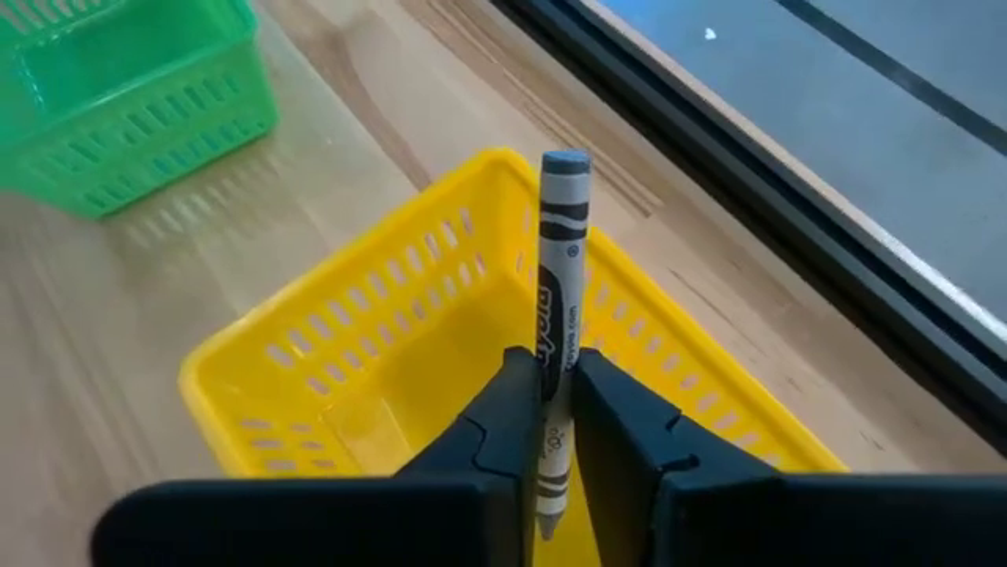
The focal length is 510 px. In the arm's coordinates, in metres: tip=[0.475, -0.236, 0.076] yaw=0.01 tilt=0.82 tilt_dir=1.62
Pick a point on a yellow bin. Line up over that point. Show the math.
Yellow bin: at (362, 347)
Where the gripper would land: (562, 370)
Error right in the picture ≈ -0.064 m
Error up in the picture ≈ 0.026 m
Picture right, in the arm's axes = (cos(yaw), sin(yaw)) = (cos(0.01), sin(0.01)) = (1.000, 0.010)
Picture up, in the arm's axes = (-sin(yaw), cos(yaw)) = (-0.010, 1.000)
Move = error right × picture right + error up × picture up = -0.064 × (1.000, 0.010) + 0.026 × (-0.010, 1.000) = (-0.064, 0.025) m
Goal = tip + move = (0.475, -0.236) + (-0.064, 0.025) = (0.411, -0.211) m
Distance to move = √((-0.064)² + 0.025²) = 0.069 m
Lined up before the move (within 0.02 m)? 0.069 ≥ 0.02, so no
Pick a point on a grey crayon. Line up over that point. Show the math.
Grey crayon: at (554, 268)
Where the gripper would land: (562, 370)
Error right in the picture ≈ -0.002 m
Error up in the picture ≈ 0.010 m
Picture right, in the arm's axes = (cos(yaw), sin(yaw)) = (cos(0.01), sin(0.01)) = (1.000, 0.010)
Picture up, in the arm's axes = (-sin(yaw), cos(yaw)) = (-0.010, 1.000)
Move = error right × picture right + error up × picture up = -0.002 × (1.000, 0.010) + 0.010 × (-0.010, 1.000) = (-0.002, 0.010) m
Goal = tip + move = (0.475, -0.236) + (-0.002, 0.010) = (0.473, -0.226) m
Distance to move = √((-0.002)² + 0.010²) = 0.010 m
Lined up before the move (within 0.02 m)? 0.010 < 0.02, so yes
